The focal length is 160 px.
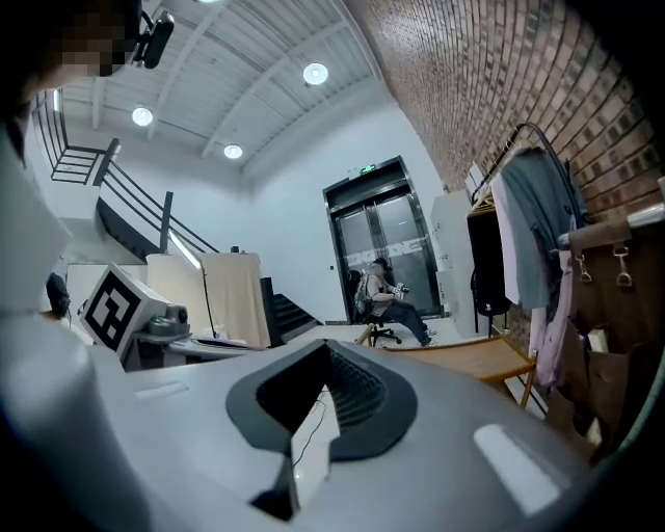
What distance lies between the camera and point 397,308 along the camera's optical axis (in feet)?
6.243

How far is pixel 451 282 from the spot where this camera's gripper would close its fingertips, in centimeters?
214.9

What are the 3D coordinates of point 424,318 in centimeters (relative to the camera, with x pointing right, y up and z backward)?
(180.7, -103.6, -264.8)

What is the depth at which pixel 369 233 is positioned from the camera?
327.1 cm

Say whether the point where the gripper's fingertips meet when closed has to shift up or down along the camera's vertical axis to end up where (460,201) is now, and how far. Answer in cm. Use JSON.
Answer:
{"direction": "up", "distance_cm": 82.2}

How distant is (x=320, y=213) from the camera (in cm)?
357.3

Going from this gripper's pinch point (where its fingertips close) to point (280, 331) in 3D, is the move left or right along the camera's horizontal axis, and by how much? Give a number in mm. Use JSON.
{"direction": "left", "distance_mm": 938}

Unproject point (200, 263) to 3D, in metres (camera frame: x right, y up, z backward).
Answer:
(-1.176, 0.007, -1.195)

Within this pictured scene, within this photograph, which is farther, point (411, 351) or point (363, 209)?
point (363, 209)

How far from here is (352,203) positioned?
128.18 inches

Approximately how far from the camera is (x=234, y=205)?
4283mm

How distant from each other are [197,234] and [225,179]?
2.139m

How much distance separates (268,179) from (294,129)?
176.9 cm

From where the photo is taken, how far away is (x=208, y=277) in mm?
2100

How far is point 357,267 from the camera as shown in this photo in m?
3.401

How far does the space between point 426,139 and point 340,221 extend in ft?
8.012

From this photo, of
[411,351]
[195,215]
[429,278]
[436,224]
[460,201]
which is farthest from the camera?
[195,215]

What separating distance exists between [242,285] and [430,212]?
359.1 cm

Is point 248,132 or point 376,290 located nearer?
point 376,290

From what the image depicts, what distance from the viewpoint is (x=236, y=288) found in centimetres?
242.8

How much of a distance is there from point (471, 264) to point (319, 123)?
189.85 inches

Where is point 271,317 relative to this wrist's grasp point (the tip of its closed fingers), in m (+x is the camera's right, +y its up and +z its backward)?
(-1.043, -0.915, -2.576)

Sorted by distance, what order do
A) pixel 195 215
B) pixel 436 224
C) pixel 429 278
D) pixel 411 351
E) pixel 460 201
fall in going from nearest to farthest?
pixel 411 351
pixel 460 201
pixel 436 224
pixel 429 278
pixel 195 215

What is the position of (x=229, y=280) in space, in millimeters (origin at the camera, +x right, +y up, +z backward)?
(-1672, -265, -2358)

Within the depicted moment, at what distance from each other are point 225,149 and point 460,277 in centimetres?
571.1

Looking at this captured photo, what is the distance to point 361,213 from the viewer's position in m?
3.362
